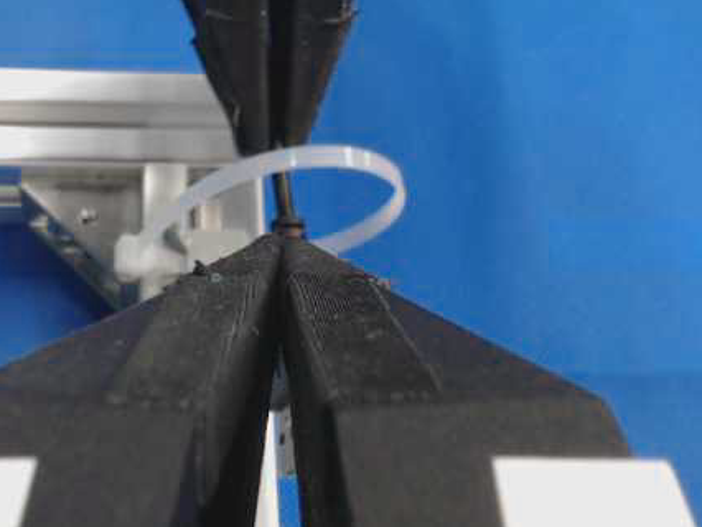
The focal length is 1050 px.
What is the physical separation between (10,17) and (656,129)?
0.664ft

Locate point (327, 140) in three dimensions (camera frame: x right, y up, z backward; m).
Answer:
(-0.007, 0.036, -0.308)

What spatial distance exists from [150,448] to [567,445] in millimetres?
28

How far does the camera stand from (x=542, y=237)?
303mm

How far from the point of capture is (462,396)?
0.078 m

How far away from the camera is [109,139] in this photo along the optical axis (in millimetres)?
261

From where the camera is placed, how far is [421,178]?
0.307 meters

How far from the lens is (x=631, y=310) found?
0.970 feet

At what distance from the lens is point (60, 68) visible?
305mm

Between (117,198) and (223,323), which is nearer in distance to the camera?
(223,323)

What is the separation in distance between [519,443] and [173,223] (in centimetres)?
16.0

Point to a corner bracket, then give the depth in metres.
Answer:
(73, 226), 0.251 metres

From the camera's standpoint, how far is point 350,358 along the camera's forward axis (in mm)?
91

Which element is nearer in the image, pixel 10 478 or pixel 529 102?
pixel 10 478

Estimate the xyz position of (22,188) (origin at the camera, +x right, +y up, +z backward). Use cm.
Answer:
(-8.1, 1.9, -25.5)

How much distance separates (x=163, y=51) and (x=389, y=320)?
230 mm

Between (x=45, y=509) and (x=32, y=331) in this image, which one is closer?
(x=45, y=509)

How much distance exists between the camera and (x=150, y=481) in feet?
0.223
